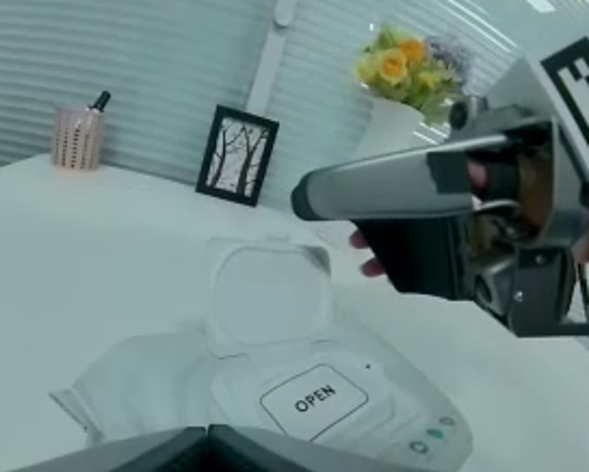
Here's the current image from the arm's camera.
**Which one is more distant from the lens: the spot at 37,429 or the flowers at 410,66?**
flowers at 410,66

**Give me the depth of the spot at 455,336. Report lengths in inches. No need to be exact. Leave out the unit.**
16

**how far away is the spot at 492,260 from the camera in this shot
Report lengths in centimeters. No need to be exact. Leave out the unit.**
17

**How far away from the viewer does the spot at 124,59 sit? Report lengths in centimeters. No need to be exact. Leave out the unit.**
49

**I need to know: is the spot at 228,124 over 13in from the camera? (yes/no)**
yes

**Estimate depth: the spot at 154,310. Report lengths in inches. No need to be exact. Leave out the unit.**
8

